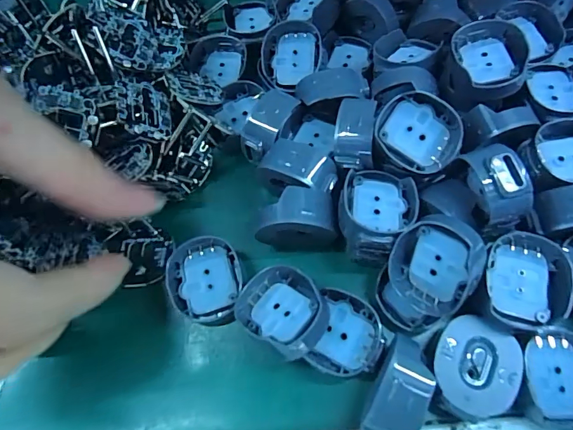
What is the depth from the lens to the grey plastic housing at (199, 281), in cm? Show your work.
Opposite edges: (204, 236), (204, 325)
Physical size across the view ≈ 3.2 cm
Size in pixels = 325 - 236 = 89 px
Focal length ≈ 420 px
Distance = focal length · physical size / size in pixels = 420 · 3.2 / 89 = 15.1 cm
